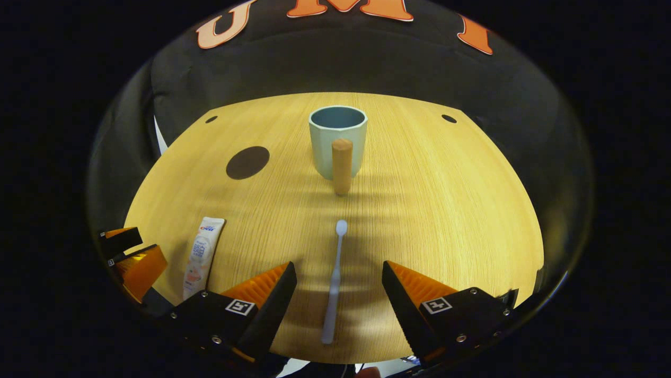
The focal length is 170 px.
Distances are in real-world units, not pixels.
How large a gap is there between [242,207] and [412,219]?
246 mm

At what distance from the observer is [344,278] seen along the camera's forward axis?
0.166 meters

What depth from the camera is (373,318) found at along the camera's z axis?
0.133 m

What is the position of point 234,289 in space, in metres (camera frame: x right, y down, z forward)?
(-0.074, 0.082, 0.086)

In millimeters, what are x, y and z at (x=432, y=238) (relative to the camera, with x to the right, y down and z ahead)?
(131, 74, 192)

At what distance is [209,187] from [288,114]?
0.944 feet

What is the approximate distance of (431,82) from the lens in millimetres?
396

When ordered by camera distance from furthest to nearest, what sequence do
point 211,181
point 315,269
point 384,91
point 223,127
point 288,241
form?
1. point 384,91
2. point 223,127
3. point 211,181
4. point 288,241
5. point 315,269

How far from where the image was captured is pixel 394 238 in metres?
0.196

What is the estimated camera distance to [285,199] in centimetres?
23.4

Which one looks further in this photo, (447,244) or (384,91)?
(384,91)

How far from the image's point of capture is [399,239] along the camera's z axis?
19.4cm

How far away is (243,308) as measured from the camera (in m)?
0.061

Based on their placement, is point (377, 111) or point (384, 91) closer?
point (377, 111)

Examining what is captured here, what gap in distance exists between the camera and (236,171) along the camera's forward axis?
0.271 m

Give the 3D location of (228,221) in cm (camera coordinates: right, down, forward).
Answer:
(-15.8, 5.3, 21.0)

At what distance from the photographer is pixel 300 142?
1.042ft

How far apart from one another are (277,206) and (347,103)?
389 mm

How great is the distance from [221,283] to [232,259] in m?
0.045

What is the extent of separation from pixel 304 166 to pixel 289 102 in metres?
0.337

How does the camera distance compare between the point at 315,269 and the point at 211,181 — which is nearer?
the point at 315,269

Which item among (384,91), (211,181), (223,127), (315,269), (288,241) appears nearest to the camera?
(315,269)

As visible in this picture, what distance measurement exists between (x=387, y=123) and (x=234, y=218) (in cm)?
38.2
